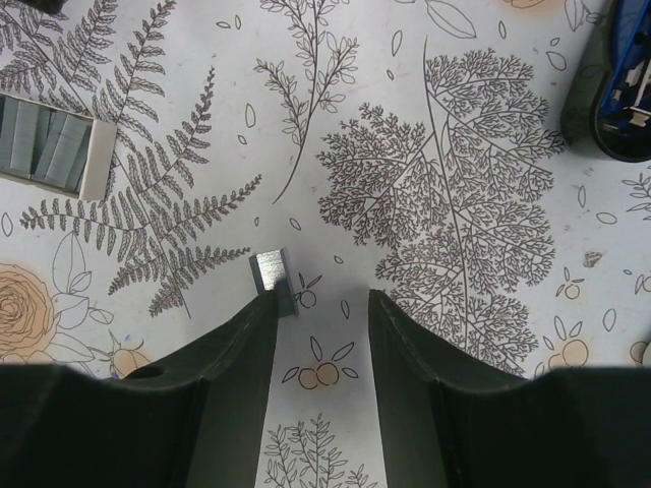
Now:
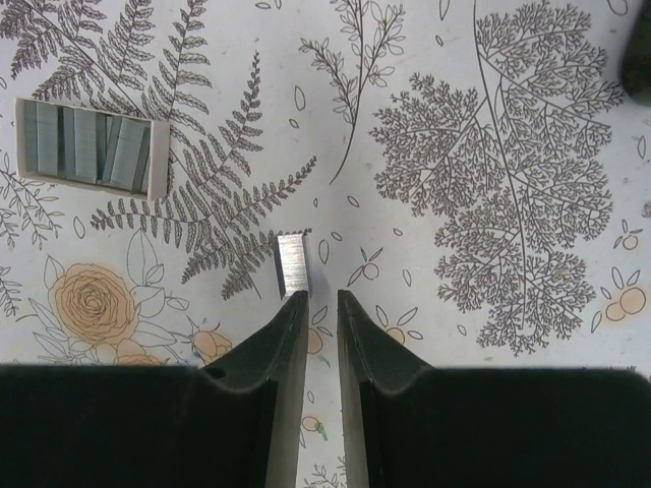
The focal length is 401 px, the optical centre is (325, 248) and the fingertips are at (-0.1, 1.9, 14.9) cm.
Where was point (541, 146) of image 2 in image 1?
[485, 186]
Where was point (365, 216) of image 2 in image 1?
[306, 240]
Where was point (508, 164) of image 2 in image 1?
[452, 200]
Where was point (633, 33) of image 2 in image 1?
[571, 87]
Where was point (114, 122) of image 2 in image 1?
[56, 117]
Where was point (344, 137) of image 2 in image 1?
[291, 158]
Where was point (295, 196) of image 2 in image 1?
[236, 213]
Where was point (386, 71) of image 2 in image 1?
[336, 98]
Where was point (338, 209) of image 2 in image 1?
[279, 231]
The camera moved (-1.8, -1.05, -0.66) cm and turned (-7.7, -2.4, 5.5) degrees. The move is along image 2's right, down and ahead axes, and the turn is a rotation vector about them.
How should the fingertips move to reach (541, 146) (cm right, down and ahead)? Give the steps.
Match in image 1: (485, 186)
Lens distortion: small
Without the rotation = (485, 186) rotated by (7.7, 2.4, -5.5) degrees = (501, 111)
Disparity in x = 501 − 541 = -40 px
Pixels from centre = 501 − 325 = 176 px
Depth = (focal length × move right − pixels from centre × move ahead) ÷ disparity = (401 × (-1.8) − 176 × (-0.66)) ÷ (-40) = (-721.8 − (-116.16)) ÷ (-40) = -605.64 ÷ (-40) = 15.1 cm
Right of the camera = (x − centre x) × depth ÷ focal length = (541 − 325) × 15.1 ÷ 401 = 8.1 cm
Down from the camera = (y − centre y) × depth ÷ focal length = (146 − 248) × 15.1 ÷ 401 = -3.8 cm
Offset = (right, down, depth) − fingertips = (8.1, -3.8, 15.1) − (-0.1, 1.9, 14.9) = (8.2, -5.7, 0.2) cm
Between the fingers? no
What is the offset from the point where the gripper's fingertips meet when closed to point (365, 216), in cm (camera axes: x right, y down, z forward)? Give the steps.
Match in image 1: (306, 240)
Lens distortion: small
Without the rotation = (306, 240) rotated by (7.7, 2.4, -5.5) degrees = (319, 187)
Disparity in x = 319 − 365 = -46 px
Pixels from centre = 319 − 325 = -6 px
Depth = (focal length × move right − pixels from centre × move ahead) ÷ disparity = (401 × (-1.8) − (-6) × (-0.66)) ÷ (-46) = (-721.8 − 3.96) ÷ (-46) = -725.76 ÷ (-46) = 15.8 cm
Right of the camera = (x − centre x) × depth ÷ focal length = (365 − 325) × 15.8 ÷ 401 = 1.6 cm
Down from the camera = (y − centre y) × depth ÷ focal length = (216 − 248) × 15.8 ÷ 401 = -1.3 cm
Offset = (right, down, depth) − fingertips = (1.6, -1.3, 15.8) − (-0.1, 1.9, 14.9) = (1.7, -3.2, 0.9) cm
Between the fingers? no
